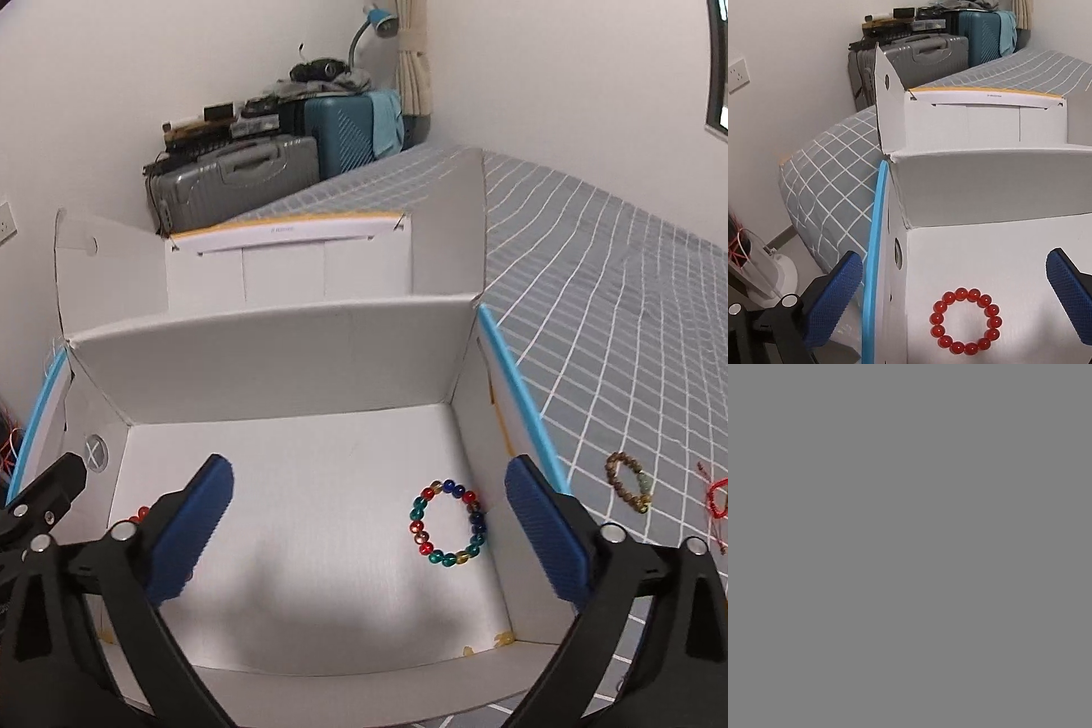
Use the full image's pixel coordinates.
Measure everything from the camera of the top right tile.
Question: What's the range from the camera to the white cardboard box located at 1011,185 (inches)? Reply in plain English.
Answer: From where the picture was taken, the white cardboard box located at 1011,185 is about 9.2 in away.

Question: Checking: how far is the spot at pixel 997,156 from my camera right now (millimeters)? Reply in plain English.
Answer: The spot at pixel 997,156 is at a depth of 206 mm.

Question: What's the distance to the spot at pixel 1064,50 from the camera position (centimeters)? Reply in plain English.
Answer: From the lens, the spot at pixel 1064,50 is about 88.6 cm away.

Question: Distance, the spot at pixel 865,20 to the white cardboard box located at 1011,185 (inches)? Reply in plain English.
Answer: The distance of the spot at pixel 865,20 from the white cardboard box located at 1011,185 is about 32.2 in.

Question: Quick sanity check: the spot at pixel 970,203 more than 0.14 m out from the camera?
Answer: yes

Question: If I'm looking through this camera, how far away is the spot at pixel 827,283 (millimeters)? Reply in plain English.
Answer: The spot at pixel 827,283 lies at roughly 84 mm from the camera.

